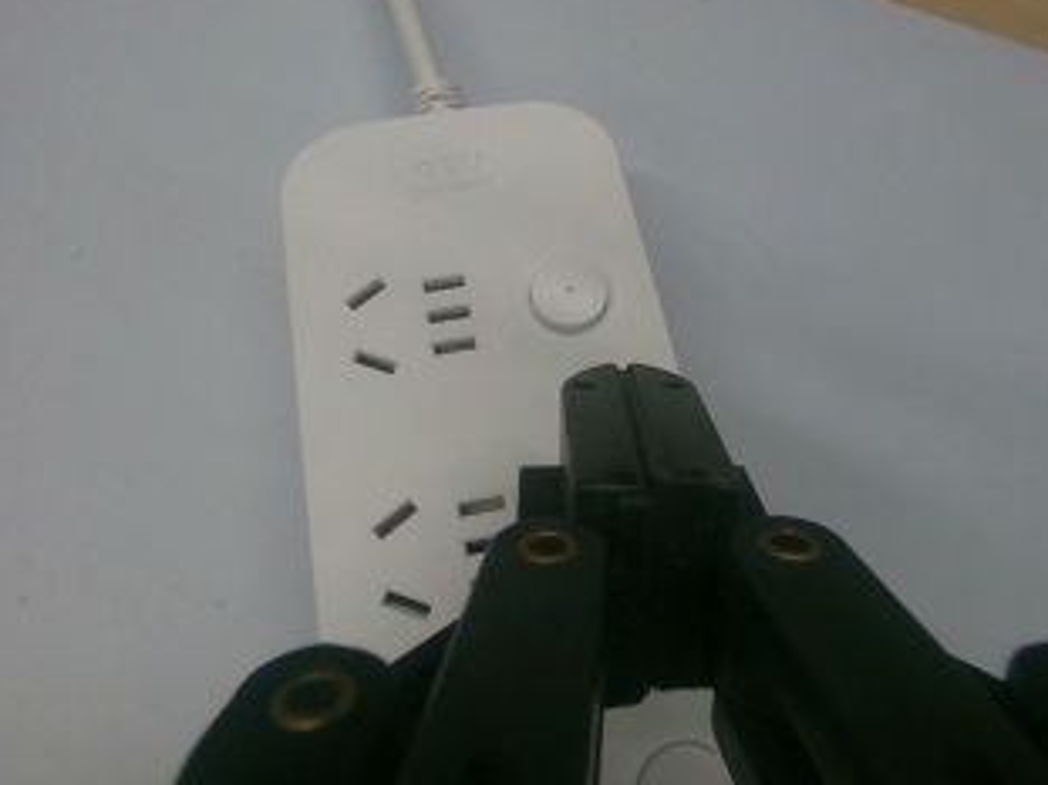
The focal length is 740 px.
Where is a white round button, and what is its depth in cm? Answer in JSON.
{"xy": [571, 298], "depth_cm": 13.4}
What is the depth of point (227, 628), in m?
0.142
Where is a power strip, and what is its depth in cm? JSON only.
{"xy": [480, 355], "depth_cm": 13.0}
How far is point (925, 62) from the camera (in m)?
0.202
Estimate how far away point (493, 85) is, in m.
0.192
